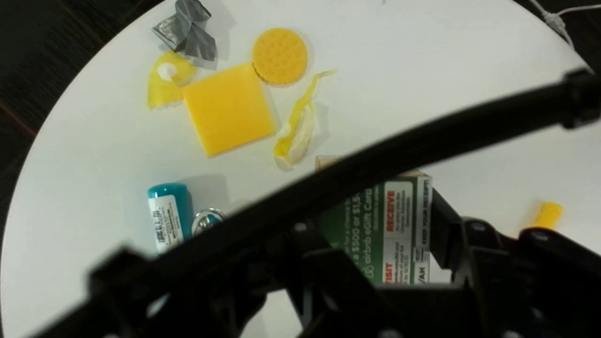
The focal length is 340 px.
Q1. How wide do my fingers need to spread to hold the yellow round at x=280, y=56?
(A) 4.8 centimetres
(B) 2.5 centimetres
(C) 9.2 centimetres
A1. (A) 4.8 centimetres

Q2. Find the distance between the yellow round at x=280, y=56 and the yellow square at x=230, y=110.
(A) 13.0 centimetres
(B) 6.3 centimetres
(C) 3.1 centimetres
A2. (B) 6.3 centimetres

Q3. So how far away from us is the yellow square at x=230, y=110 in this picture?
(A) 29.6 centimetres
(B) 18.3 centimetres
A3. (A) 29.6 centimetres

